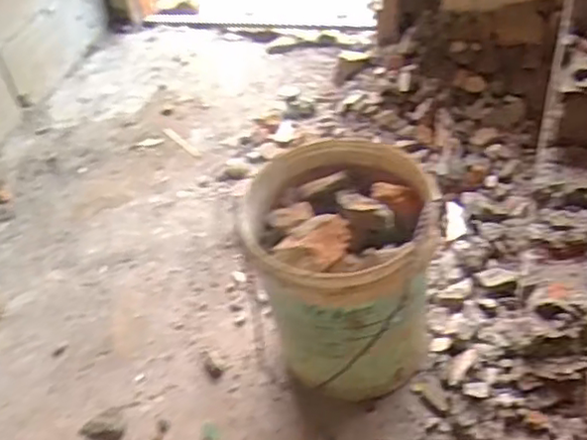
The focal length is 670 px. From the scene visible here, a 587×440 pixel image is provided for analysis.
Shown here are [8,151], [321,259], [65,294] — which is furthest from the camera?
[8,151]

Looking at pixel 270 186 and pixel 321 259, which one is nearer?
pixel 321 259

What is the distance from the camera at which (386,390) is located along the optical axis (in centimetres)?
114.1

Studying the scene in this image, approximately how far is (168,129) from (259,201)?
670 mm

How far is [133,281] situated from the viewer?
1.376m

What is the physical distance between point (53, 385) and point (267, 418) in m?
0.400

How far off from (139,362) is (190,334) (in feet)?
0.351

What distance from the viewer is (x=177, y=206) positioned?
4.873ft

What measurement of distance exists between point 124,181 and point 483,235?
2.661 ft

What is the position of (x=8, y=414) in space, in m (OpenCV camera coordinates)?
(-0.507, 0.346, 1.189)

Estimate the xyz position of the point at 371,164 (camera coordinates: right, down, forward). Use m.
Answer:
(0.126, -0.091, 1.074)

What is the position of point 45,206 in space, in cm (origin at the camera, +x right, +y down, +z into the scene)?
(-55.7, -3.0, 149.9)

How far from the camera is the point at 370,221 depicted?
3.290 feet

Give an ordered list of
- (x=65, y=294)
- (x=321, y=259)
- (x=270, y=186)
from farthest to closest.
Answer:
(x=65, y=294)
(x=270, y=186)
(x=321, y=259)

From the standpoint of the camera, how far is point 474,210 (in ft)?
4.522

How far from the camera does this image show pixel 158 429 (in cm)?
114.3

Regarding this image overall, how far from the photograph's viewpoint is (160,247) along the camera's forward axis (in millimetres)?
1436

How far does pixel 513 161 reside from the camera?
146.0cm

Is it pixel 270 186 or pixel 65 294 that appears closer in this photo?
pixel 270 186

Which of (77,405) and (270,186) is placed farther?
(77,405)

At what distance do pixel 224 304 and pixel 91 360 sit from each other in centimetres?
26.9

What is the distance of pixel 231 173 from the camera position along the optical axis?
155.8 centimetres

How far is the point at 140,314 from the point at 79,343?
0.408 feet
